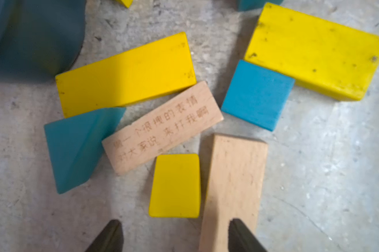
Prompt: How much left-right adjustment before the fingers are lined up with the lettered tan block located at <164, 128>?
Response: Left 0.2 in.

Prompt: What vertical jog, in the end effector's frame, puts the fingertips in line with the small yellow block located at <175, 185>?
Response: Up 0.1 in.

Prompt: How far across, left or right, is the long yellow bar located at <126, 74> from the jaws?
(A) left 1.1 in
(B) right 1.1 in
Response: (A)

Prompt: Right or left: which way to slide the gripper toward the tan plank located at <233, 189>?
(A) left
(B) right
Response: (B)

Prompt: Fingertips to the teal wedge located at <76, 146>, what's the distance?
(A) 2.6 in
(B) 1.1 in
(C) 1.7 in
(D) 4.1 in
Response: (A)

Prompt: Up or down, and how much, to bring the fingers in line with the long yellow bar located at <126, 74> in the wrist camera picture?
(A) down 2.3 in
(B) up 2.3 in
Response: (B)

Prompt: How far off is the long yellow bar located at <126, 74> from whoever took this picture?
(A) 4.7 in
(B) 6.8 in
Response: (A)

